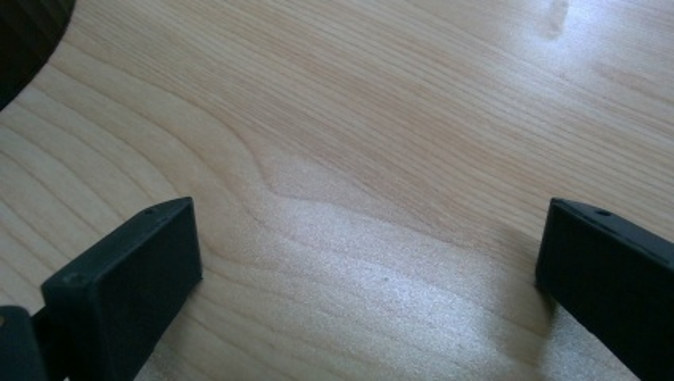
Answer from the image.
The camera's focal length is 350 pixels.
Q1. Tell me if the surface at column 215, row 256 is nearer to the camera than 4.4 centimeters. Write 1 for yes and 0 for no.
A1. 0

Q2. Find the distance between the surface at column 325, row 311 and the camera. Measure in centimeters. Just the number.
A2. 9.2

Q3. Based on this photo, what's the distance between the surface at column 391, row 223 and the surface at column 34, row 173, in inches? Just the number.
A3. 4.5

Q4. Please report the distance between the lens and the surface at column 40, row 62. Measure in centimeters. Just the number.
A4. 13.2

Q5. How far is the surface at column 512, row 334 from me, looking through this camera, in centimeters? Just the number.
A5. 8.9

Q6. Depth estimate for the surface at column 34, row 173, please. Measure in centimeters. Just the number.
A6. 11.1

